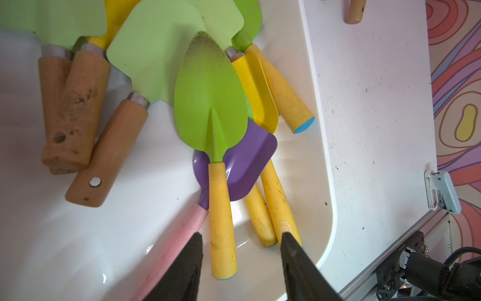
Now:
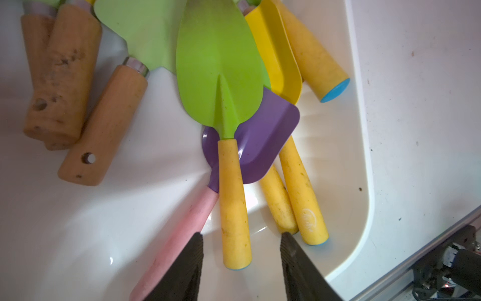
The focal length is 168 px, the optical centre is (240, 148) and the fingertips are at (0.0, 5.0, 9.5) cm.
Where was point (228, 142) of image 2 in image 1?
[218, 165]
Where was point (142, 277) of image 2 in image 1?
[135, 293]
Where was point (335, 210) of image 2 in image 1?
[307, 222]
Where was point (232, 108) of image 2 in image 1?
[221, 136]
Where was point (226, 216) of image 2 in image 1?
[215, 231]
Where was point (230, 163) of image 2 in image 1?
[219, 183]
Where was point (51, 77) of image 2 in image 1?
[70, 114]
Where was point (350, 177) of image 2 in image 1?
[317, 193]
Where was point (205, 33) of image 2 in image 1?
[199, 74]
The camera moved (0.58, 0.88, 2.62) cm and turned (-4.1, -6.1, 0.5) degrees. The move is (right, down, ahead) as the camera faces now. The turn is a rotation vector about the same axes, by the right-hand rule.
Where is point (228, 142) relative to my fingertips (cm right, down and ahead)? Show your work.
Match in image 1: (218, 165)
Lens distortion: small, but non-square pixels can throw off triangulation
Depth ~ 14.0 cm
Right of the camera = (x - centre x) * depth / focal length = (228 - 240) * 14.0 / 168 = -1.0 cm
Down from the camera = (y - centre y) * depth / focal length = (142 - 148) * 14.0 / 168 = -0.5 cm
From the fingertips = (right, down, depth) - fingertips = (-1.0, -0.5, 14.0) - (0.0, 5.0, 9.5) = (-1.0, -5.5, 4.5) cm
Is that point where the fingertips would close? no
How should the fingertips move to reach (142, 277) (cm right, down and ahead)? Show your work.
Match in image 1: (135, 293)
Lens distortion: small
Without the rotation = (135, 293) rotated by (4.1, 6.1, -0.5) degrees = (164, 267)
Shift in x = 164 - 142 = 22 px
Pixels from centre = 164 - 240 = -76 px
Depth = (focal length * move right - pixels from centre * move ahead) / shift = (168 * 0.58 - (-76) * 2.62) / 22 = (97.44 - (-199.12)) / 22 = 296.56 / 22 = 13.5 cm
Right of the camera ~ -7.9 cm
Down from the camera ~ 9.8 cm
From the fingertips = (right, down, depth) - fingertips = (-7.9, 9.8, 13.5) - (0.0, 5.0, 9.5) = (-7.9, 4.8, 4.0) cm
Is that point where the fingertips would close? no
